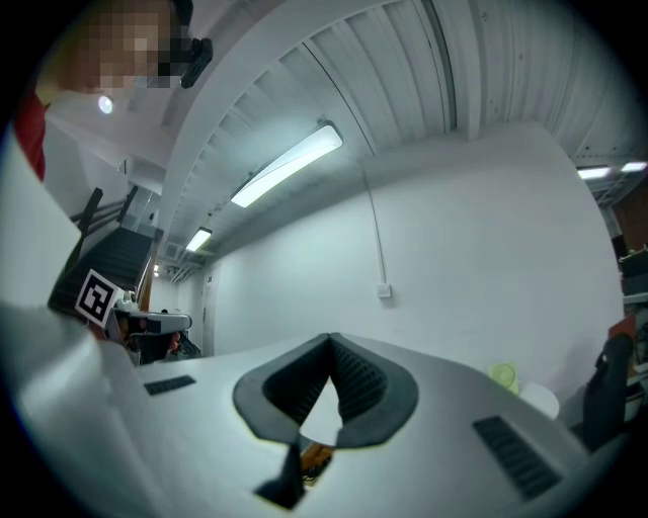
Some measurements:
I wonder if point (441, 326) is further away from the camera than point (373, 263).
No
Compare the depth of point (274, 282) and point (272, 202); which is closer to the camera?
point (274, 282)
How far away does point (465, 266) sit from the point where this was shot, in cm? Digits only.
74.8
